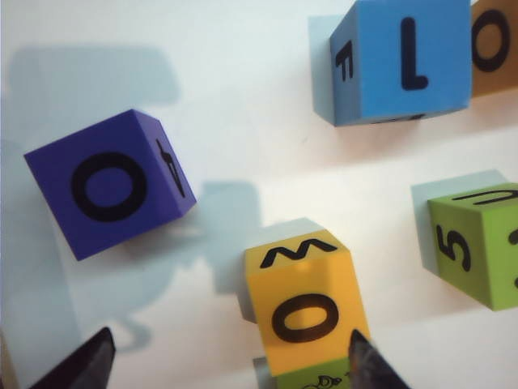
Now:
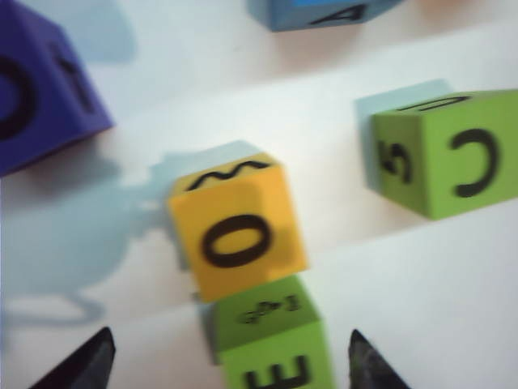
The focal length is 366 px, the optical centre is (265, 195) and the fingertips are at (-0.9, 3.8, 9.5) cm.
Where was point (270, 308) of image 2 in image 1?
[329, 382]
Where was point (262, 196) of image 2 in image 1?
[330, 278]
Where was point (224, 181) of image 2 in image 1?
[296, 261]
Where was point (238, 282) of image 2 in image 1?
[304, 357]
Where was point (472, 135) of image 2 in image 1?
out of view
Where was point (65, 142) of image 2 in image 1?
[165, 222]
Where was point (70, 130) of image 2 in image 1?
[170, 213]
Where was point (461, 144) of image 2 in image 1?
out of view
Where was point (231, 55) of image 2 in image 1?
[298, 145]
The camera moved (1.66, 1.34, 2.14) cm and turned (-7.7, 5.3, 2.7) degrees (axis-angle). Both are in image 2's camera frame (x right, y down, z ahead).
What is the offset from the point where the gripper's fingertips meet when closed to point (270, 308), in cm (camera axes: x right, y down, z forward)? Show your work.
Same point in image 1: (329, 382)
Lens distortion: small
Without the rotation = (329, 382) rotated by (7.7, -5.3, -2.7) degrees = (299, 320)
Disparity in x = 299 - 270 = 29 px
Pixels from centre = 299 - 265 = 34 px
Depth = (focal length × move right - pixels from centre × move ahead) / disparity = (366 × 1.66 - 34 × 2.14) / 29 = (607.56 - 72.76) / 29 = 534.8 / 29 = 18.4 cm
Right of the camera = (x - centre x) × depth / focal length = (270 - 265) × 18.4 / 366 = 0.3 cm
Down from the camera = (y - centre y) × depth / focal length = (308 - 195) × 18.4 / 366 = 5.7 cm
From the fingertips = (right, down, depth) - fingertips = (0.3, 5.7, 18.4) - (-0.9, 3.8, 9.5) = (1.2, 1.9, 8.9) cm
Between the fingers? no
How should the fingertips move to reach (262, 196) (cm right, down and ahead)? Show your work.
Same point in image 1: (330, 278)
Lens distortion: small
Without the rotation = (330, 278) rotated by (7.7, -5.3, -2.7) degrees = (297, 225)
Disparity in x = 297 - 262 = 35 px
Pixels from centre = 297 - 265 = 32 px
Depth = (focal length × move right - pixels from centre × move ahead) / disparity = (366 × 1.66 - 32 × 2.14) / 35 = (607.56 - 68.48) / 35 = 539.08 / 35 = 15.4 cm
Right of the camera = (x - centre x) × depth / focal length = (262 - 265) × 15.4 / 366 = -0.1 cm
Down from the camera = (y - centre y) × depth / focal length = (196 - 195) × 15.4 / 366 = 0.0 cm
From the fingertips = (right, down, depth) - fingertips = (-0.1, 0.0, 15.4) - (-0.9, 3.8, 9.5) = (0.8, -3.8, 5.9) cm
Between the fingers? no
